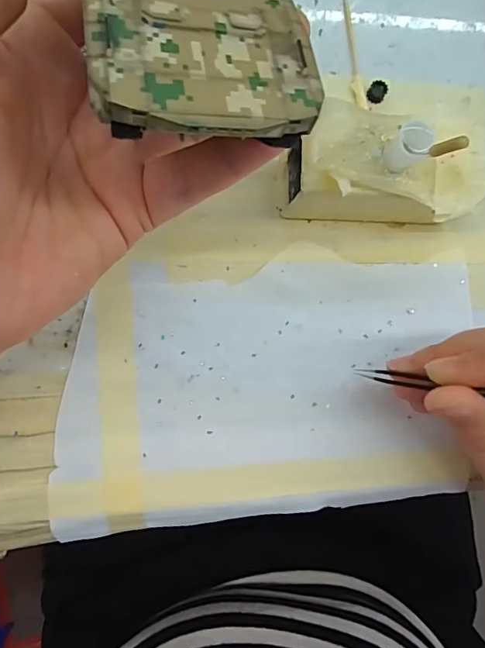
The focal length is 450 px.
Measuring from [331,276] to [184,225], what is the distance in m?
0.070

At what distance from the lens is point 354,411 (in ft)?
0.662

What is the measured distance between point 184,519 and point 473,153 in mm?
194

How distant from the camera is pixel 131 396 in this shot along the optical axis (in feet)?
0.623

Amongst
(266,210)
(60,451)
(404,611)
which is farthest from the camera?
(404,611)

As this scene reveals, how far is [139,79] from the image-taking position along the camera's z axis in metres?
0.090

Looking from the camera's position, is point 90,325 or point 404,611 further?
point 404,611

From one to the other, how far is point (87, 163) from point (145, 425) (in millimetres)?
104

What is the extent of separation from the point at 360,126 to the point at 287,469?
145mm

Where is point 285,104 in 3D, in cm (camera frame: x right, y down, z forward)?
(0.9, -4.7, 9.7)

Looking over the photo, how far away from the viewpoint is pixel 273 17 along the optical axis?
107mm

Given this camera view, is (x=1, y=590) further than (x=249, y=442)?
Yes

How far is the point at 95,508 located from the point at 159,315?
3.27 inches

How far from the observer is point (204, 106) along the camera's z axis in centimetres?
9.2

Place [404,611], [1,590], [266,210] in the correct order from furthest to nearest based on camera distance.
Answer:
[1,590], [404,611], [266,210]

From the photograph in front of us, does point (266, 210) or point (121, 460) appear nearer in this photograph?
point (121, 460)

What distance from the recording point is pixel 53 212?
135 millimetres

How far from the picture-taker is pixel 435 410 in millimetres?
154

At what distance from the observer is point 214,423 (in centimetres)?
19.4

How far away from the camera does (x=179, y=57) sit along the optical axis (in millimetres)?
95

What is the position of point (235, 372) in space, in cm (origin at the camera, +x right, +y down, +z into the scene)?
(-0.3, 2.1, 19.8)

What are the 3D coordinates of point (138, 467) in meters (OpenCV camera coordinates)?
(-0.043, 0.060, 0.186)

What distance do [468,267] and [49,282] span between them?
18.6cm
